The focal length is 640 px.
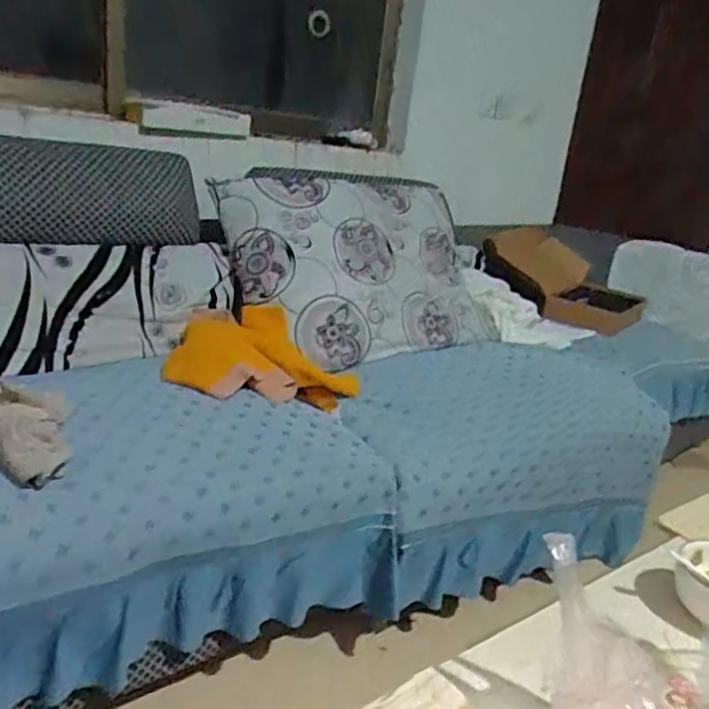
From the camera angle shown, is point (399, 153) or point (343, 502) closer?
point (343, 502)

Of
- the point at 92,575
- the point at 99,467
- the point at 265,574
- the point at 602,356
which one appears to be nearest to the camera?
the point at 92,575

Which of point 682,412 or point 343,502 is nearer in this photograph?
point 343,502

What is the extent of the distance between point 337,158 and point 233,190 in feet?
1.33

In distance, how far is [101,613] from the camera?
966 mm

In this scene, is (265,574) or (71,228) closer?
(265,574)

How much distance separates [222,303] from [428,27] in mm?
1261

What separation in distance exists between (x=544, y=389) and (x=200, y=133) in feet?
3.69

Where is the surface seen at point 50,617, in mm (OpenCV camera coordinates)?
(-433, 375, 918)

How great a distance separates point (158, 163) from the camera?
150.6cm

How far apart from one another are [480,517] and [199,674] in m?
0.64

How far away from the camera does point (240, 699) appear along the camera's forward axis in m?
1.25

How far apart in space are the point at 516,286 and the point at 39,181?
1.41 meters

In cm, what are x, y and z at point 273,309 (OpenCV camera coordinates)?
(-19.0, -10.6, 151.0)

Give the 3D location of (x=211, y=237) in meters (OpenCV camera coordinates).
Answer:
(-0.356, -0.292, 1.607)

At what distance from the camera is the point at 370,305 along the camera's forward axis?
5.315 ft

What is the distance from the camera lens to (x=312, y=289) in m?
1.54

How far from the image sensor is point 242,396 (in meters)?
1.30

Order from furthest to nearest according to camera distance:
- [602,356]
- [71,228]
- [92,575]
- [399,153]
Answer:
[399,153] > [602,356] > [71,228] > [92,575]

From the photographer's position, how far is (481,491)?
4.330ft

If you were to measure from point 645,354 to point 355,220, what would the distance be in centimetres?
96.7

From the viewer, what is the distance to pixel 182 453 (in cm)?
111.2

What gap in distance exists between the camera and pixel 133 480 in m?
1.02
